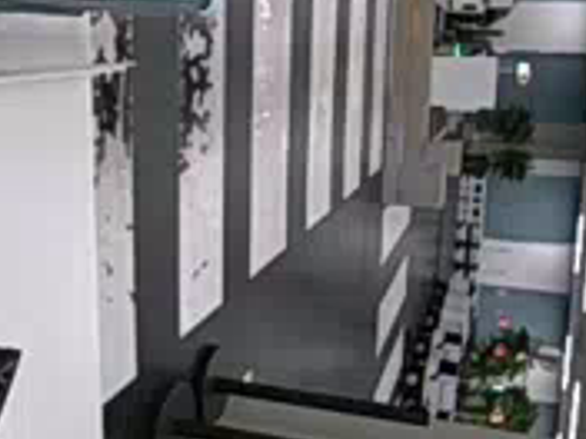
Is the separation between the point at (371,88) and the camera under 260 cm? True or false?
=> false
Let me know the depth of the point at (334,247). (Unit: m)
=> 5.017 m
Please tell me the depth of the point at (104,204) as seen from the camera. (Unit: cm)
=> 206.8 cm
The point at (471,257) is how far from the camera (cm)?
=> 1381.3 cm
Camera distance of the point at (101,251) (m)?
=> 2.083 m
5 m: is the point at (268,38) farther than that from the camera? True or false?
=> false
